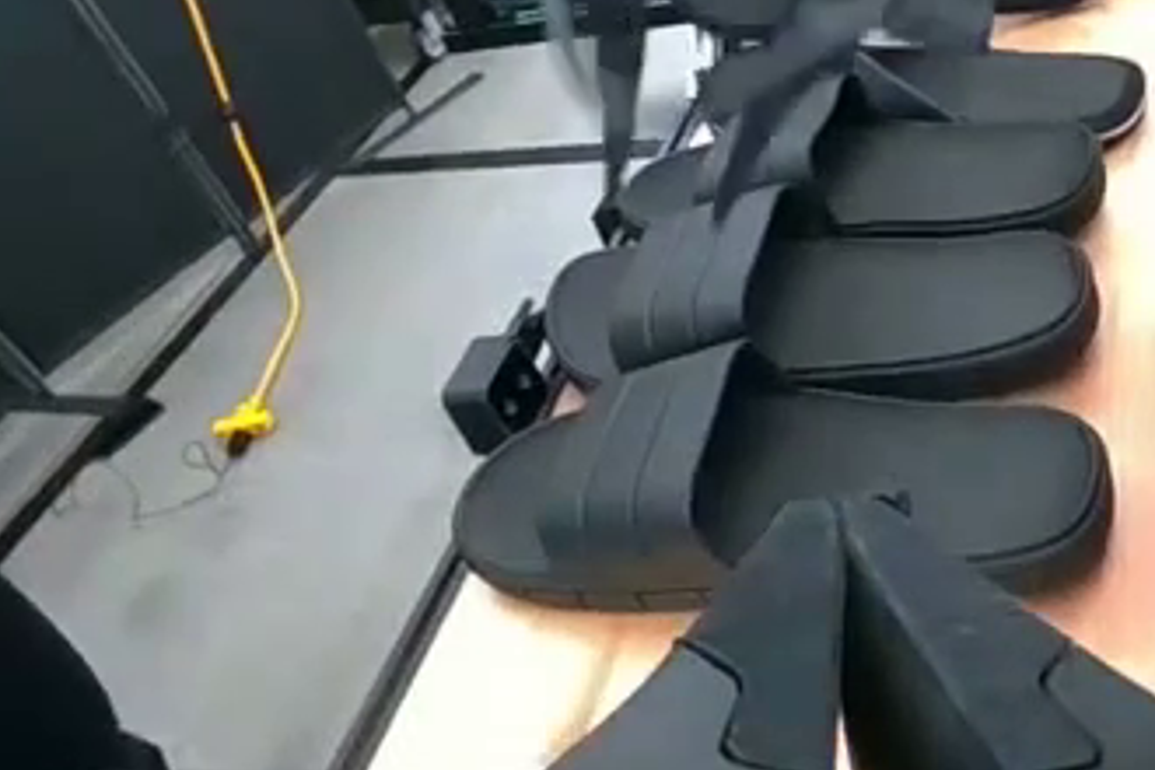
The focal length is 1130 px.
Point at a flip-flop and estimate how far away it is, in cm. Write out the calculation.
Position in the image: (617, 505)
Edges: (467, 489), (1103, 455)
Size in pixels = √((1103 - 467)² + (489 - 455)²) = 637 px
True size ≈ 27.9 cm
Distance = focal length × true size / size in pixels = 1130 × 27.9 / 637 = 49.5 cm
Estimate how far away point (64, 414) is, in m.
2.270
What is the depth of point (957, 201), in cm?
57.8
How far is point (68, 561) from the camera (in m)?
1.965
